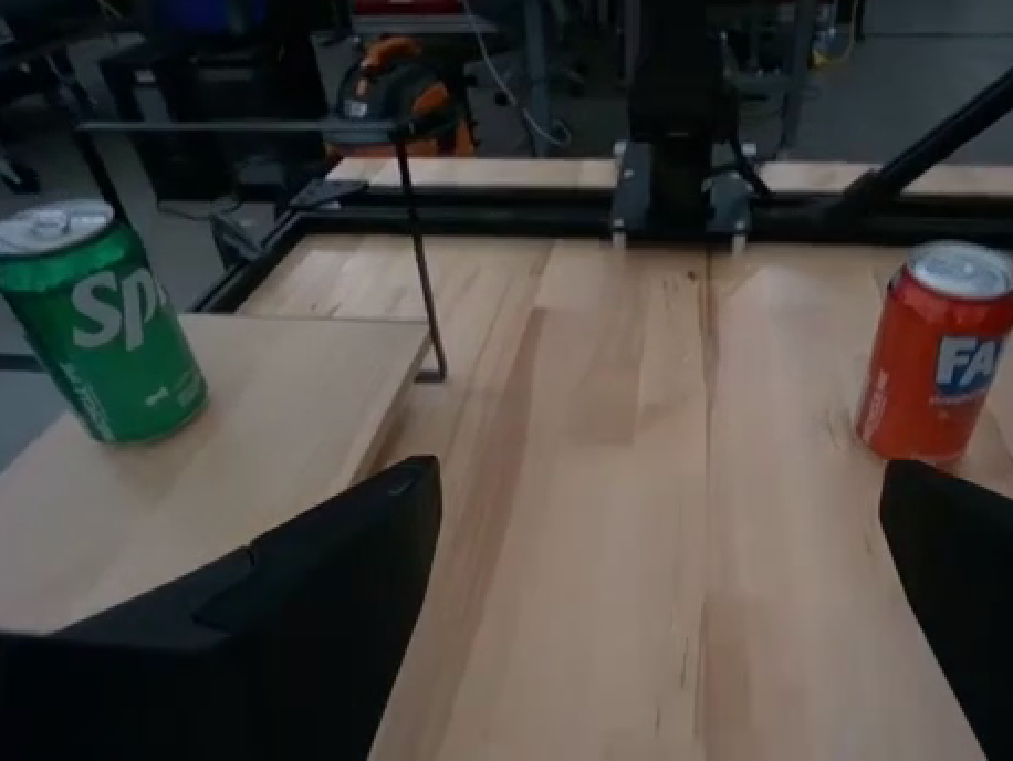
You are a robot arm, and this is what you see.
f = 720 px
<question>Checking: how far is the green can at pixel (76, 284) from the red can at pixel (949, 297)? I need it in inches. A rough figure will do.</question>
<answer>17</answer>
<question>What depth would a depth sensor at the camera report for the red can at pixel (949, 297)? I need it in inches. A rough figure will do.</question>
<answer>14</answer>
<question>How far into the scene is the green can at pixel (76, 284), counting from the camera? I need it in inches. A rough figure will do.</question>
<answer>13</answer>
